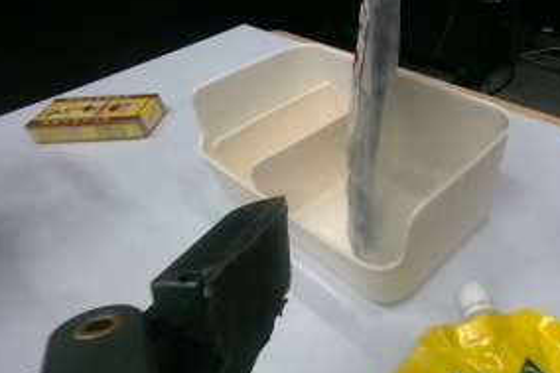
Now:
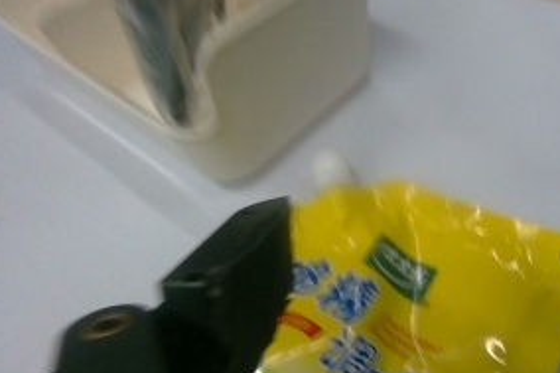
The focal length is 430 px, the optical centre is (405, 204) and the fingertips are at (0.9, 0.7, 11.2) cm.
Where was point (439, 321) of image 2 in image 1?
out of view
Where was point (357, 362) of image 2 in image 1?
out of view
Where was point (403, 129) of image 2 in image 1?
[521, 262]
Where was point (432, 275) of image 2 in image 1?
out of view
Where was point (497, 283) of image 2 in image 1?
out of view
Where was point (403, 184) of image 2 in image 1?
[538, 314]
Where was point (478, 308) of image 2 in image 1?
out of view
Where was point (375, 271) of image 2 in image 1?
out of view
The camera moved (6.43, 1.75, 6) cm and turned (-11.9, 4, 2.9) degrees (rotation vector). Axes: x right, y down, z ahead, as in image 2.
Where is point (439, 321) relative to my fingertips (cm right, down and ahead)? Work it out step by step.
In image 1: out of view, so can't triangulate
Depth by eye ≈ 17.2 cm
Right of the camera = (x − centre x) × depth ÷ focal length = (439 − 405) × 17.2 ÷ 430 = 1.4 cm
Down from the camera = (y − centre y) × depth ÷ focal length = (321 − 204) × 17.2 ÷ 430 = 4.7 cm
From the fingertips = (right, down, depth) − fingertips = (1.4, 4.7, 17.2) − (0.9, 0.7, 11.2) = (0.5, 4.0, 6.0) cm
Between the fingers? no
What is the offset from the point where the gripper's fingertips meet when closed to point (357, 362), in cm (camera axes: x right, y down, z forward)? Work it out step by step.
In image 1: out of view, so can't triangulate
Depth by eye ≈ 16.0 cm
Right of the camera = (x − centre x) × depth ÷ focal length = (357 − 405) × 16.0 ÷ 430 = -1.8 cm
Down from the camera = (y − centre y) × depth ÷ focal length = (362 − 204) × 16.0 ÷ 430 = 5.9 cm
From the fingertips = (right, down, depth) − fingertips = (-1.8, 5.9, 16.0) − (0.9, 0.7, 11.2) = (-2.7, 5.2, 4.8) cm
Between the fingers? no
